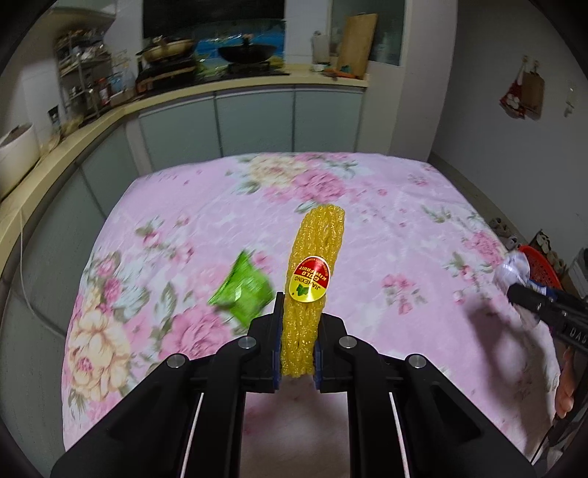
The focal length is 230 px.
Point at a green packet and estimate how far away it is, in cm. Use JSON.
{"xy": [246, 291], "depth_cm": 19.1}
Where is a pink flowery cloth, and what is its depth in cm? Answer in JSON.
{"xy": [411, 286], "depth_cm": 22.4}
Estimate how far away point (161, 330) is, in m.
0.181
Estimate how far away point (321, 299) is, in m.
0.089
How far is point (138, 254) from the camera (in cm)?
23.3
